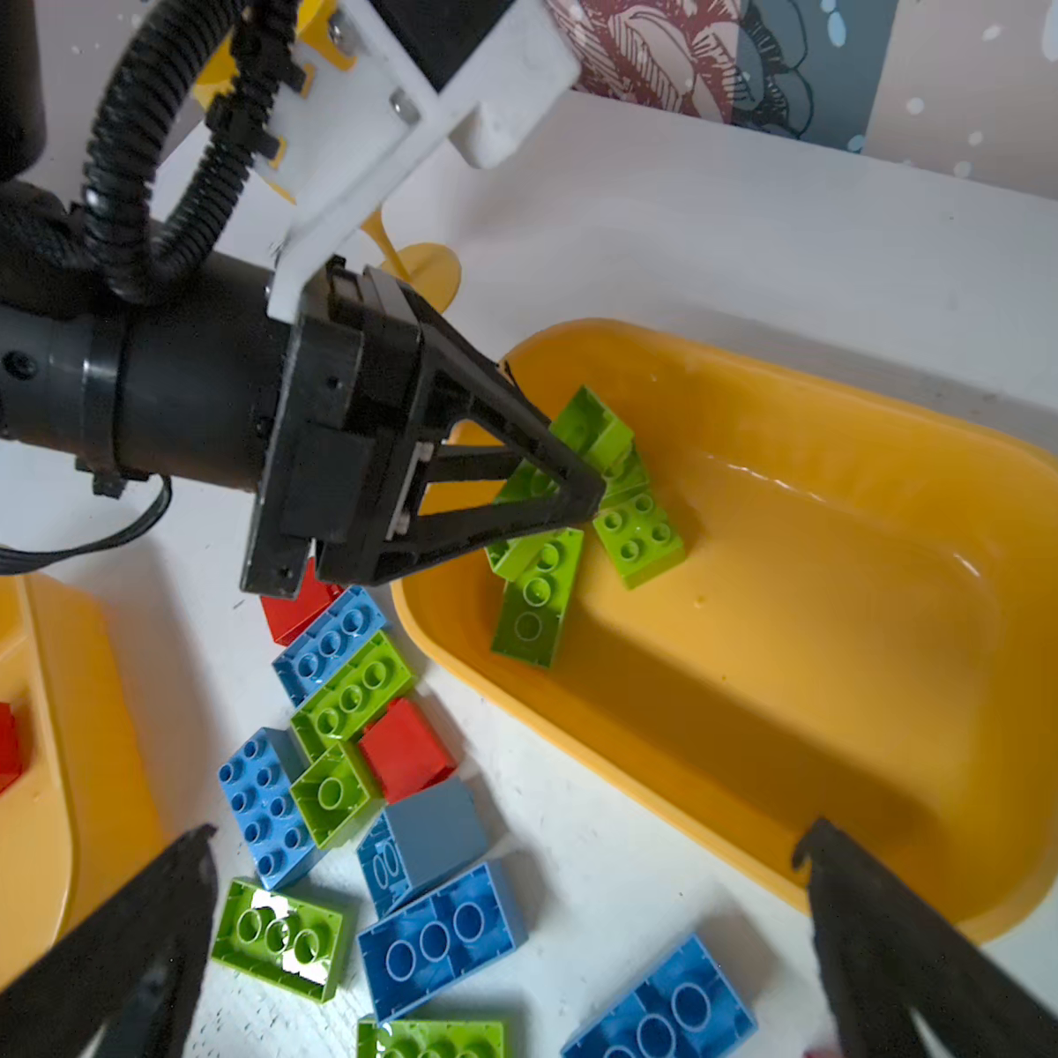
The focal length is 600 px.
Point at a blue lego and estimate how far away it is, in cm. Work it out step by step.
Position in the image: (260, 773)
Edges: (249, 739), (305, 873)
Size in the image = √((305 − 249)² + (873 − 739)²) = 145 px
Real size ≈ 6.6 cm
Depth = focal length × real size / size in the image = 600 × 6.6 / 145 = 27.3 cm
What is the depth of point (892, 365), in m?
0.29
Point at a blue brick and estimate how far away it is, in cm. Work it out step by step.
Position in the image: (424, 839)
Edges: (364, 874), (475, 810)
Size in the image = √((475 − 364)² + (874 − 810)²) = 128 px
Real size ≈ 5.7 cm
Depth = focal length × real size / size in the image = 600 × 5.7 / 128 = 26.7 cm
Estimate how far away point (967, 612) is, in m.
0.24
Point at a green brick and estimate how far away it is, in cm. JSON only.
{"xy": [278, 942], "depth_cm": 27.2}
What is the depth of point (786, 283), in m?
0.33
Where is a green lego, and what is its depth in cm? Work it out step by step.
Position in the image: (536, 597)
Edges: (507, 585), (569, 601)
Size in the image = √((569 − 507)² + (601 − 585)²) = 64 px
Real size ≈ 3.1 cm
Depth = focal length × real size / size in the image = 600 × 3.1 / 64 = 29.1 cm
